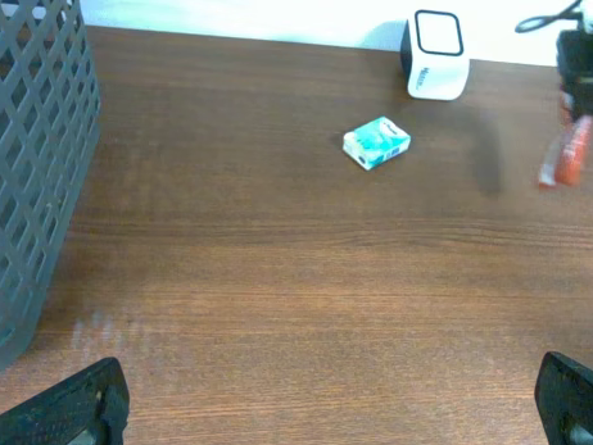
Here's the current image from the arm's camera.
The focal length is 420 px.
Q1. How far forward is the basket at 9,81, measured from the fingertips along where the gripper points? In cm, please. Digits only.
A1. 22.2

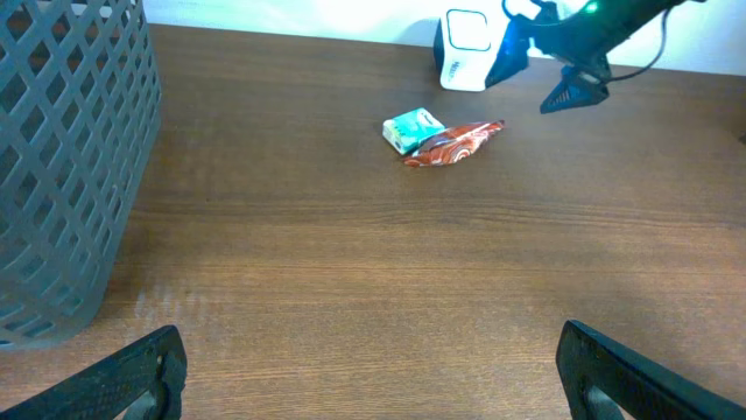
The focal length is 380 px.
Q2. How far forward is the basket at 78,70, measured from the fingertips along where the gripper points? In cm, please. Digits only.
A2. 22.4

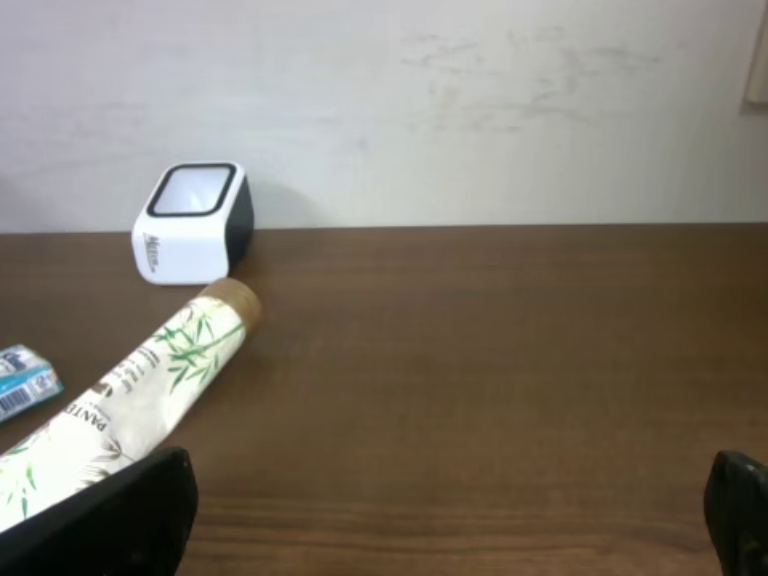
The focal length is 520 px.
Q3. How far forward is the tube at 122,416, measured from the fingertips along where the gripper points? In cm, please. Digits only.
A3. 16.7

